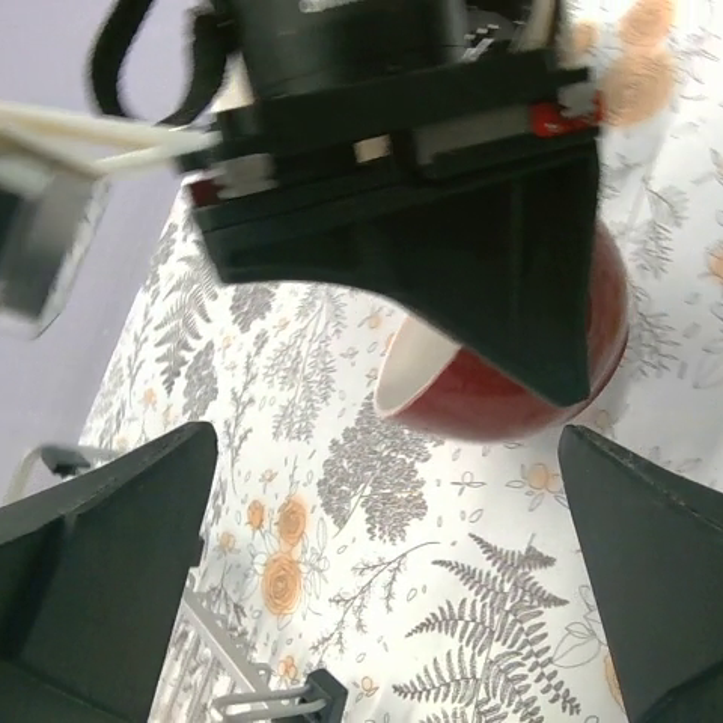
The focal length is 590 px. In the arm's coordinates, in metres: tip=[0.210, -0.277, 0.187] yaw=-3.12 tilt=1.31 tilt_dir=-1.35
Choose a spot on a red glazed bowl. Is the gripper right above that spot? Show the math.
Red glazed bowl: at (439, 390)
Going straight down, the gripper lands at: (604, 508)
Error right in the image ~ -0.010 m
Error up in the image ~ 0.025 m
Image right, in the arm's axes = (cos(yaw), sin(yaw)) = (cos(-3.12), sin(-3.12)) = (-1.000, -0.022)
Image up, in the arm's axes = (-sin(yaw), cos(yaw)) = (0.022, -1.000)
Move = error right * image right + error up * image up = -0.010 * (-1.000, -0.022) + 0.025 * (0.022, -1.000) = (0.011, -0.025) m
New position = tip + move = (0.210, -0.277) + (0.011, -0.025) = (0.221, -0.302) m
Distance to move = sqrt(0.011**2 + (-0.025)**2) = 0.027 m
Lined up (within 0.02 m)? 0.027 >= 0.02, so no
